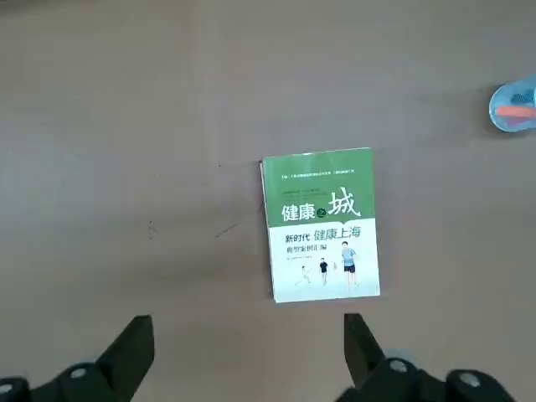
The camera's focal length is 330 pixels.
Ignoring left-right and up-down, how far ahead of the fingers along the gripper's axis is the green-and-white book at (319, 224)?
~14.4 in.
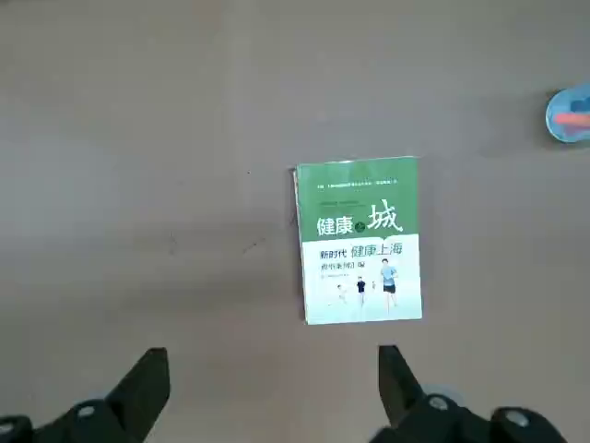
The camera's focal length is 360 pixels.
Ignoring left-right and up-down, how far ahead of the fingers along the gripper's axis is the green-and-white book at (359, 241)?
~14.6 in.
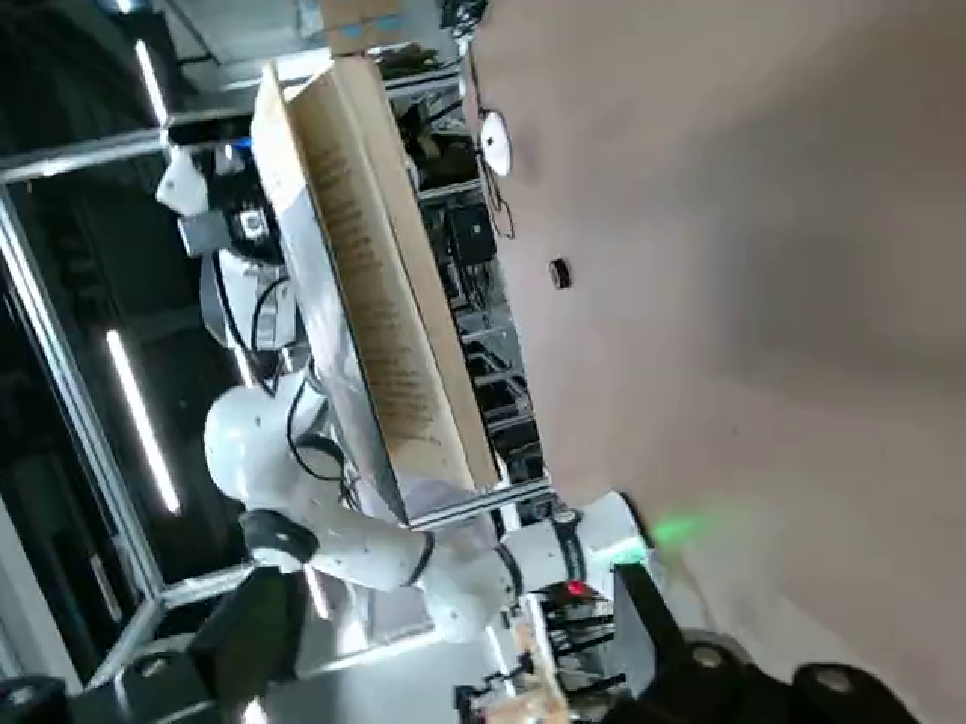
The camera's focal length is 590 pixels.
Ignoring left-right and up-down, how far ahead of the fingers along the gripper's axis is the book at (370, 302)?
~5.9 in.
